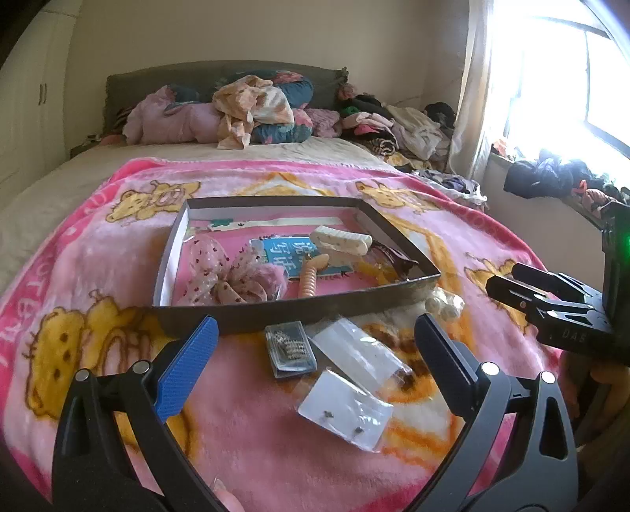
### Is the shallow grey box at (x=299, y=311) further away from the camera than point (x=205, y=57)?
No

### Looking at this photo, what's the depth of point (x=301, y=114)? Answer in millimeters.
About 1111 millimeters

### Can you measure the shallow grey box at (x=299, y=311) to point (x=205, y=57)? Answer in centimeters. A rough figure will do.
About 231 centimeters

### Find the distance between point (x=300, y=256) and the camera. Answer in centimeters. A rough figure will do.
About 30 centimeters

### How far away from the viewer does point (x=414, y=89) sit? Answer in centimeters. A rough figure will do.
About 199 centimeters

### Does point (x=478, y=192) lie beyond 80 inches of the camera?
No

